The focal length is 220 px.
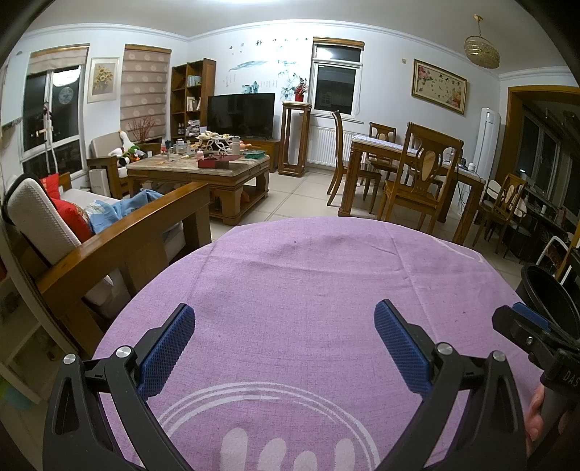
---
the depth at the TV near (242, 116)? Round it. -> Somewhere near 122 inches.
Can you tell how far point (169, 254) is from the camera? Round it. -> About 38 inches.
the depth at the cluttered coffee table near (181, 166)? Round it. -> Looks like 69 inches.
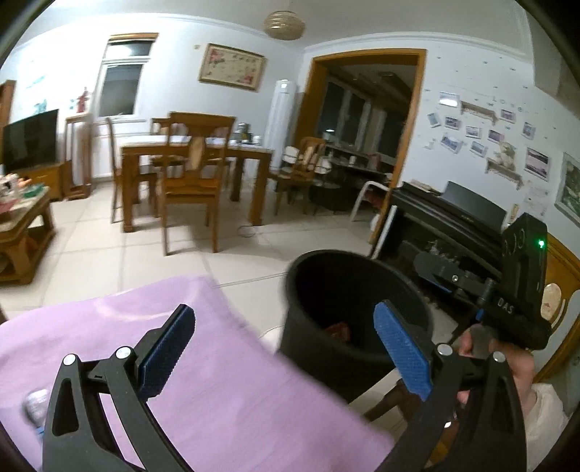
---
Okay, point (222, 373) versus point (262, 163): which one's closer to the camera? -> That would be point (222, 373).
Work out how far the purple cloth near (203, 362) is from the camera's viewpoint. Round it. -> Roughly 7 inches from the viewpoint.
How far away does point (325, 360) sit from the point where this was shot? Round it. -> The depth is 10 inches.
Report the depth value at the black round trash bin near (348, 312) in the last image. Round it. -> The depth is 19 inches.
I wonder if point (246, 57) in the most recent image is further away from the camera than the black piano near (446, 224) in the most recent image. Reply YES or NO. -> YES
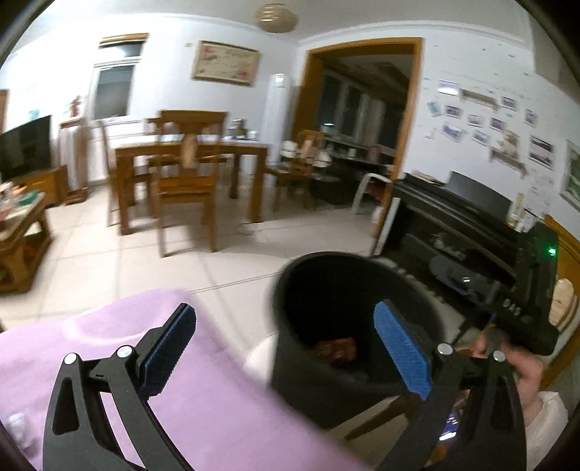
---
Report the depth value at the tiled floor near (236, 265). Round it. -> About 60 inches.
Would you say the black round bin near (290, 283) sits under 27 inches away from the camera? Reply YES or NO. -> YES
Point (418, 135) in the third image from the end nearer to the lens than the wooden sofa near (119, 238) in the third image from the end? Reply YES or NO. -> NO
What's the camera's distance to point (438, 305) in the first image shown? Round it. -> Depth: 8 inches.
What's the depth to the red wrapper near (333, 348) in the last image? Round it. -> Around 17 inches.
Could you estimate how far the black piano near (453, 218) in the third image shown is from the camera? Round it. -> That's 45 inches.
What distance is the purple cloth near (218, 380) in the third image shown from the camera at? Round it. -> Its depth is about 7 inches.
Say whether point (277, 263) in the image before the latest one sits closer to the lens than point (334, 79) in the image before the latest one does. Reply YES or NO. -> YES
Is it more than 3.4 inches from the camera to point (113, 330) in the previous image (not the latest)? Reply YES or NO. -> YES
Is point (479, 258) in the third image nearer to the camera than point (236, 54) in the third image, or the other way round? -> That's point (479, 258) in the third image.
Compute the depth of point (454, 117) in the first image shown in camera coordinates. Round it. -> 92 inches.
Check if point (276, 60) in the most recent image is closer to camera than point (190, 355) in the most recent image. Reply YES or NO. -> NO
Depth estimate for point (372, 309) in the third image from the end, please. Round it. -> 8 inches from the camera.
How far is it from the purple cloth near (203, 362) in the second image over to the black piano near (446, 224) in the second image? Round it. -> 62 inches
